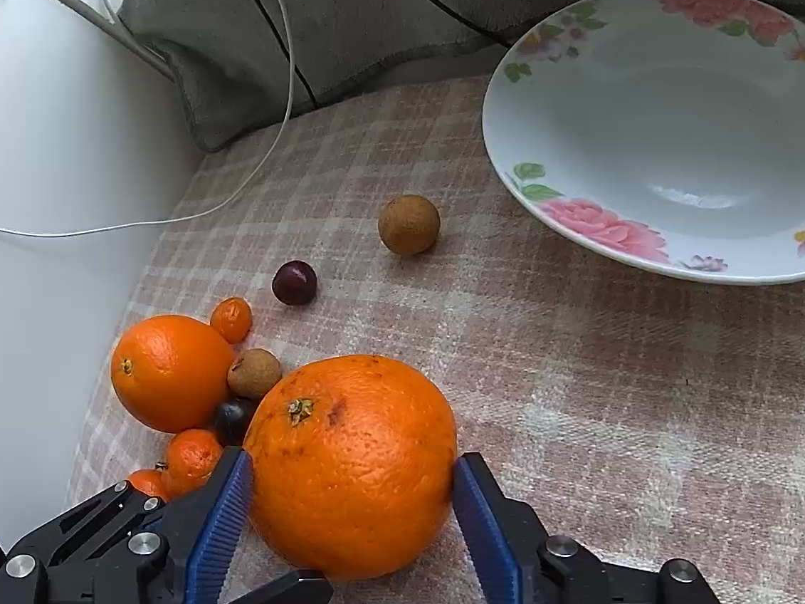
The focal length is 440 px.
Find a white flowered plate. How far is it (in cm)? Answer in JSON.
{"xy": [682, 131], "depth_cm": 12.1}
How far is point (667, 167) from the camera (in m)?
0.123
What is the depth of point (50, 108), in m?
0.306
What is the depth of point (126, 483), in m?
0.168
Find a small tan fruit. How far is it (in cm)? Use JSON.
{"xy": [409, 221], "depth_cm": 17.9}
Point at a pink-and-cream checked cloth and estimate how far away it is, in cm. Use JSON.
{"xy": [627, 424], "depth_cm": 11.4}
